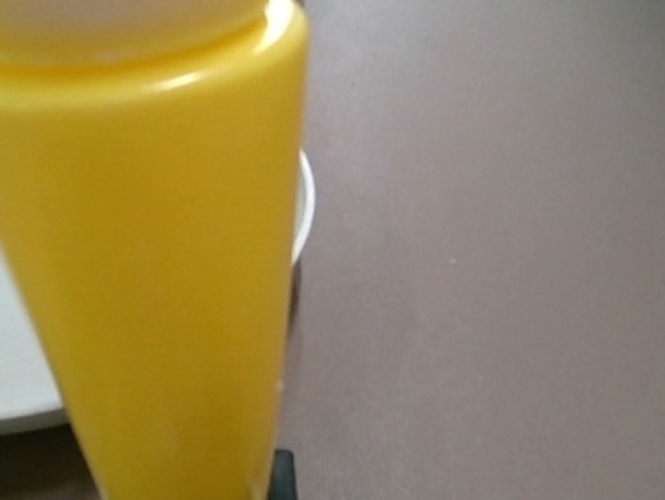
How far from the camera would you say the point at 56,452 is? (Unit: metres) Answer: That's 0.187 metres.
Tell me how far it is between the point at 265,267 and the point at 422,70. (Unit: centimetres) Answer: About 31.2 centimetres apart.
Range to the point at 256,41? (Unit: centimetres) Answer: The depth is 7.2 centimetres.
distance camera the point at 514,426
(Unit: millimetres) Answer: Approximately 205 millimetres.
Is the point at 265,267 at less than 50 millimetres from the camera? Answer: no
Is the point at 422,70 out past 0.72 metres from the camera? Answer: no
